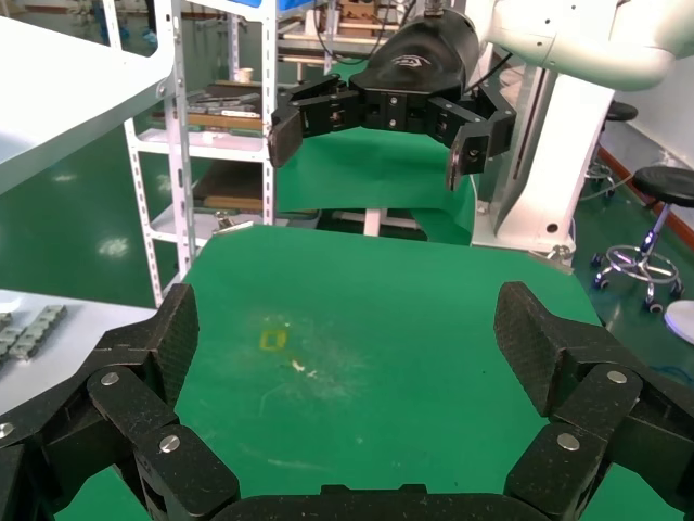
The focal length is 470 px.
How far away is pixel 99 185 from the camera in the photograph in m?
2.665

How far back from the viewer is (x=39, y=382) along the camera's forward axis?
2.073ft

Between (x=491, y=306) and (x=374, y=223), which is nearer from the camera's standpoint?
(x=491, y=306)

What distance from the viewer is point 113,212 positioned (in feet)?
7.913

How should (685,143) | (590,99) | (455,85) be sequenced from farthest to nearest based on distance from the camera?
(685,143), (590,99), (455,85)

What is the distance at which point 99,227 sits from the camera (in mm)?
2277

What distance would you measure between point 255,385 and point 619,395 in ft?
1.506

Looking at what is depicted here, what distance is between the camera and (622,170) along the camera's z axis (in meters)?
3.268

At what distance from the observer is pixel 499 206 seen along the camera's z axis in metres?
2.078

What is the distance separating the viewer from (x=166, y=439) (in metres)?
0.085

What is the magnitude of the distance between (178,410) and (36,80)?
1.352ft

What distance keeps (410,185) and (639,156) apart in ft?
7.843

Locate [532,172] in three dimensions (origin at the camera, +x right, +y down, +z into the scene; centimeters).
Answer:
(71.3, -34.1, 187.7)

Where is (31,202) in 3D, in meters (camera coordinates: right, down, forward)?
(-1.698, -0.314, 2.414)

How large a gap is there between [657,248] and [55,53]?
2.939 metres

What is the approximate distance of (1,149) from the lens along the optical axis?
0.382m

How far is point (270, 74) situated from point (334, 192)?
383 mm

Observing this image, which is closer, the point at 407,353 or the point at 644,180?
the point at 407,353

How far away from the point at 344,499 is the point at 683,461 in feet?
0.242

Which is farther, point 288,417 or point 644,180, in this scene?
point 644,180

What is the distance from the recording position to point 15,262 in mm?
1979

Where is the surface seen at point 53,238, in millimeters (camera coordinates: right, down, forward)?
(-1406, -107, 2154)

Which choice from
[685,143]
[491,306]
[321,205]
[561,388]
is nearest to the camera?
[561,388]
